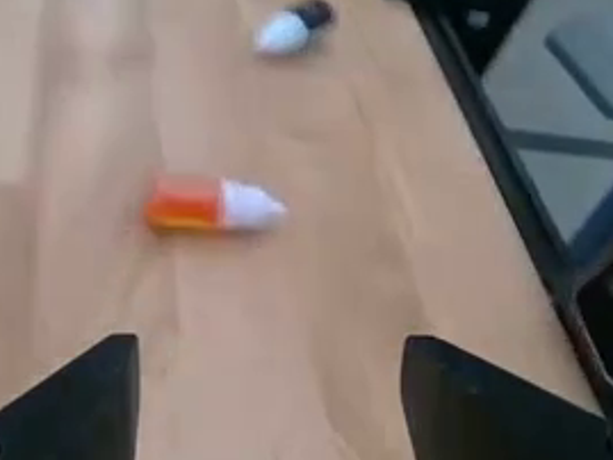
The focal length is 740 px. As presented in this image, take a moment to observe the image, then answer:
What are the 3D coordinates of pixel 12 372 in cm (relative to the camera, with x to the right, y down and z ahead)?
(-8.8, 4.3, 21.1)

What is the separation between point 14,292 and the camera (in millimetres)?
228

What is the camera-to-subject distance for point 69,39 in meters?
0.32

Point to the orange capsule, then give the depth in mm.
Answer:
(210, 210), 262 mm

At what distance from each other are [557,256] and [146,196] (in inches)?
6.79

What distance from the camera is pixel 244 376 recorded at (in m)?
0.24

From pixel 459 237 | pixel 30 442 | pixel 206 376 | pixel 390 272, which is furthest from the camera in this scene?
pixel 459 237

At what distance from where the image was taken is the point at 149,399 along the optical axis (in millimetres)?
220

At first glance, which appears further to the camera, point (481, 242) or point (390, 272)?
point (481, 242)

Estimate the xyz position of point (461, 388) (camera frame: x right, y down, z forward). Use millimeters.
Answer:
(18, 19, 89)

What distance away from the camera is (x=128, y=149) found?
287 millimetres

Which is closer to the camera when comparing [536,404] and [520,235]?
[536,404]

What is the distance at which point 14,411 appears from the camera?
0.08 meters

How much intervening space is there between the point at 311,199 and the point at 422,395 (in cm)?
20.4

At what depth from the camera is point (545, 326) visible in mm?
297

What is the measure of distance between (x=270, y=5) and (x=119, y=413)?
1.075ft

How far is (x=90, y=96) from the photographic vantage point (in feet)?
0.98

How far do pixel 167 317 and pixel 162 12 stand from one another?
0.581 ft
